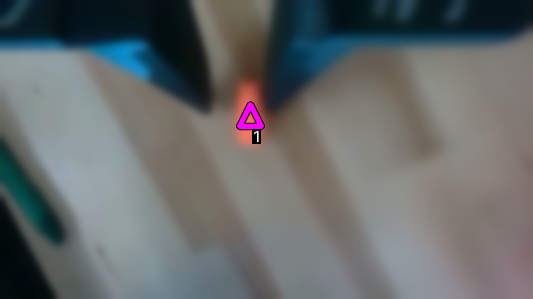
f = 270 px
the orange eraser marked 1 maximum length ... 2.4cm.
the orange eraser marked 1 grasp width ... 1.0cm.
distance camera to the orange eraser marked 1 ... 10.1cm.
